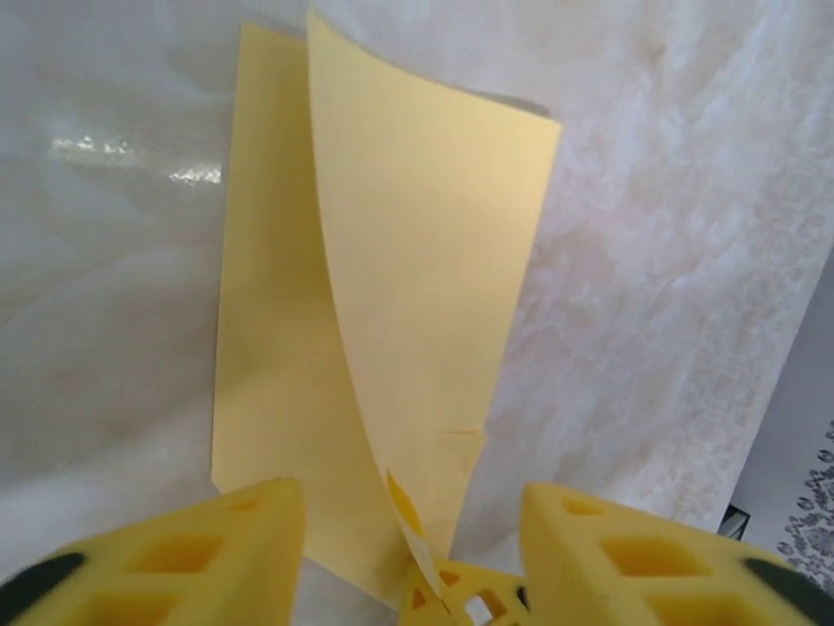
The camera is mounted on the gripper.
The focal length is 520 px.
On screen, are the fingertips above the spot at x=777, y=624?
yes

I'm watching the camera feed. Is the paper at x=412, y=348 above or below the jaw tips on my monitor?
above

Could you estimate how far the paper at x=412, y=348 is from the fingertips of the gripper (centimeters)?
5.7 cm

